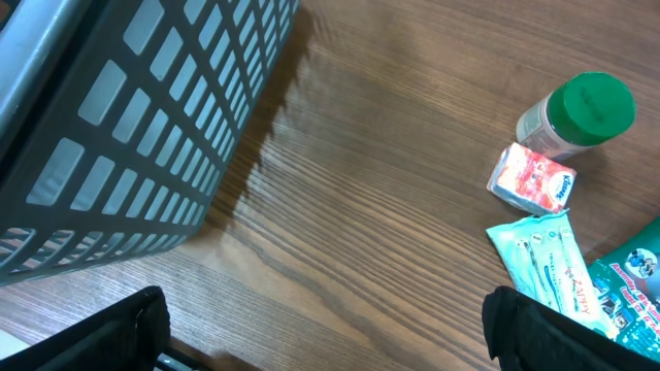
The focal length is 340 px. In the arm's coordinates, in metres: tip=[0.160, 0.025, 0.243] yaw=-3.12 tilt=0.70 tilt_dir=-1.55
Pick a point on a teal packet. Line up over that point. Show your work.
Teal packet: pixel (534, 242)
Going straight down, the gripper lands at: (328, 279)
Error right in the image ~ 0.204 m
Error up in the image ~ 0.038 m
Image right, in the arm's axes = (cos(yaw), sin(yaw)) = (cos(-3.12), sin(-3.12)) = (-1.000, -0.022)
Image up, in the arm's axes = (-sin(yaw), cos(yaw)) = (0.022, -1.000)
Move = error right * image right + error up * image up = 0.204 * (-1.000, -0.022) + 0.038 * (0.022, -1.000) = (-0.203, -0.042) m
New position = tip + move = (0.160, 0.025) + (-0.203, -0.042) = (-0.043, -0.017) m
Length of the move = sqrt((-0.203)**2 + (-0.042)**2) = 0.207 m
Lined up before the move (within 0.02 m)? 0.207 >= 0.02, so no
